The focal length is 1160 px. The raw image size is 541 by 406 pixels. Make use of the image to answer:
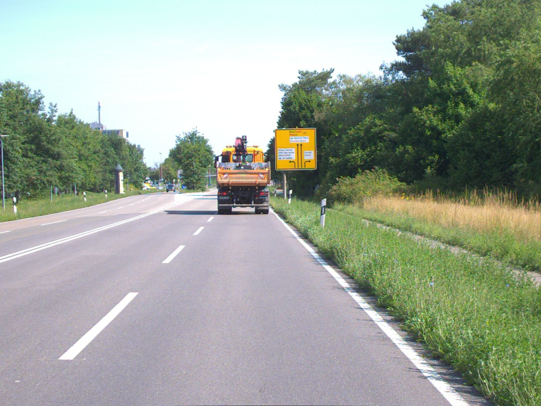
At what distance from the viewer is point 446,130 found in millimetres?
73384

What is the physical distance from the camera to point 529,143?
6188 centimetres

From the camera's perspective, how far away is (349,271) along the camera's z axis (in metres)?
19.8

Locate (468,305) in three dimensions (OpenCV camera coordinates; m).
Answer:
(2.09, 1.07, 12.21)

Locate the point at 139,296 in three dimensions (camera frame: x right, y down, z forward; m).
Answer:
(-1.70, 1.21, 15.11)

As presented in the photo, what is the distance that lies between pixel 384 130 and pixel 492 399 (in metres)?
71.8

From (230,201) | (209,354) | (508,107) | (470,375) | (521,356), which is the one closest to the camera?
(521,356)

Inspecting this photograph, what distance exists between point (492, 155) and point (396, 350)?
2227 inches

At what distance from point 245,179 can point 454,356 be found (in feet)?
146

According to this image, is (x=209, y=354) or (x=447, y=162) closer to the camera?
(x=209, y=354)

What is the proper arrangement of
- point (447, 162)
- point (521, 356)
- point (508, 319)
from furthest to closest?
point (447, 162), point (508, 319), point (521, 356)

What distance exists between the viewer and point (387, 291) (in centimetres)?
1491

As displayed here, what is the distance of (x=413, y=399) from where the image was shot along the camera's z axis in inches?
323

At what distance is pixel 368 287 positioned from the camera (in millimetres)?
16430

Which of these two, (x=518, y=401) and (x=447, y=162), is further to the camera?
(x=447, y=162)

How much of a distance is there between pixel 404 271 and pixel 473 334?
5.02 m

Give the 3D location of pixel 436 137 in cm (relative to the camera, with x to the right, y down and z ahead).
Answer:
(1059, -415, 7411)

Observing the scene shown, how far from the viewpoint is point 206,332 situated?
11553 mm

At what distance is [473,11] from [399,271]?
66844 millimetres

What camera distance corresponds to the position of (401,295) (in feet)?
41.9

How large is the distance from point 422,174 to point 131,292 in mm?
59229

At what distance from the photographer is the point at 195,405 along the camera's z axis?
796 centimetres

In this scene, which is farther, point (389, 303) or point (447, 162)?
point (447, 162)
